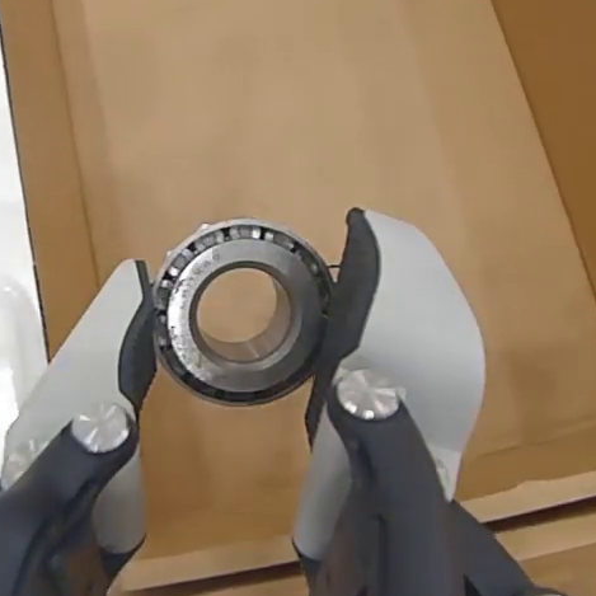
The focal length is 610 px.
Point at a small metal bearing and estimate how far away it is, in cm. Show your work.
Position in the image: (258, 370)
Edge pixels: (220, 402), (256, 221)
Apparent size = √((256 − 220)² + (402 − 221)²) = 185 px
True size ≈ 3.7 cm
Depth = focal length × true size / apparent size = 610 × 3.7 / 185 = 12.2 cm
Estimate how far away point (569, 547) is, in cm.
16.3
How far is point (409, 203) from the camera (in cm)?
25.1
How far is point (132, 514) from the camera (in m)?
0.09
